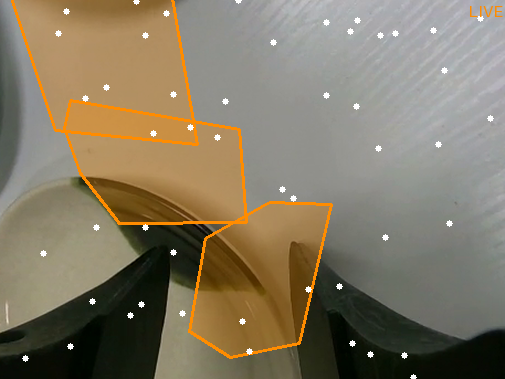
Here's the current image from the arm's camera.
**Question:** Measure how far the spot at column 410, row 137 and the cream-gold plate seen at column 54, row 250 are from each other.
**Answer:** Looks like 0.150 meters.

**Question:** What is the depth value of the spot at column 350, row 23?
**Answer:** 0.125 meters from the camera.

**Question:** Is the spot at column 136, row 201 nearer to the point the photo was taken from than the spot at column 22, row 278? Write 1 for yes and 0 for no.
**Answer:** 1

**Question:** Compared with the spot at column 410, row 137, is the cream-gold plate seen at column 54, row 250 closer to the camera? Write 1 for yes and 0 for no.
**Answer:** 0

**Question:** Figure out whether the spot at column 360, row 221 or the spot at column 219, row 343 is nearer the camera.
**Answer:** Pretty sure it's the spot at column 360, row 221.

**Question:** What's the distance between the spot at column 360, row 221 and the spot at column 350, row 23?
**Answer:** approx 0.060 meters

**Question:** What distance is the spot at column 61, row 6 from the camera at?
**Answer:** Around 0.154 meters.

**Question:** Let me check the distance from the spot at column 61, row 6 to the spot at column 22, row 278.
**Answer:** 0.120 meters or so.

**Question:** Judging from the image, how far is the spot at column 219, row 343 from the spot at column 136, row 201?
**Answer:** Roughly 0.066 meters.

